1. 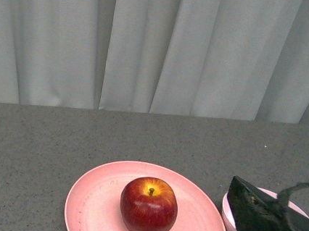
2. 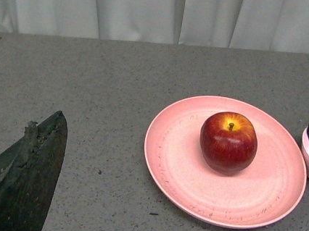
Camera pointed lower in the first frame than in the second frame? no
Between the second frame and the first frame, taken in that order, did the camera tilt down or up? up
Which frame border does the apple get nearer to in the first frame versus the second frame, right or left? left
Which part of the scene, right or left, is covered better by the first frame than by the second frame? right
